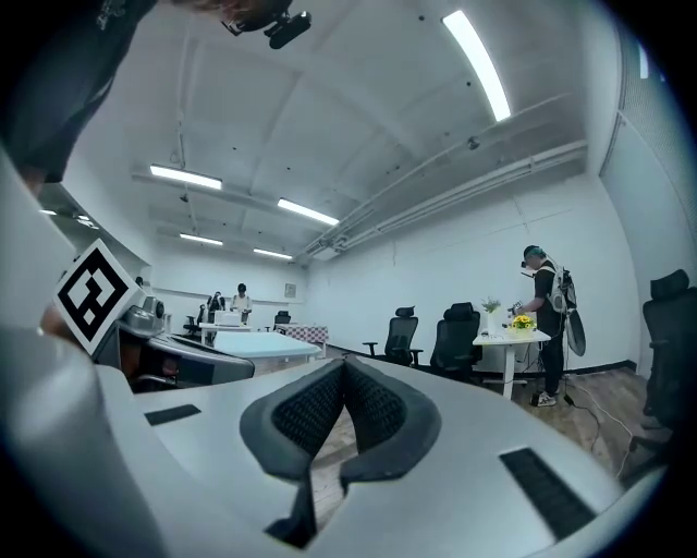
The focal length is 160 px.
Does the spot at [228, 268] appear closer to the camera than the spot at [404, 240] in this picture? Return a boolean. False
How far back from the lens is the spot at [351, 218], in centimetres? 379 cm.
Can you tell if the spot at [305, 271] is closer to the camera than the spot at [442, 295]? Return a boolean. False
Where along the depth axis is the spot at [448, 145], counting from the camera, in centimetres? 205 cm.
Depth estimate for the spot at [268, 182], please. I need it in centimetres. 290 cm.
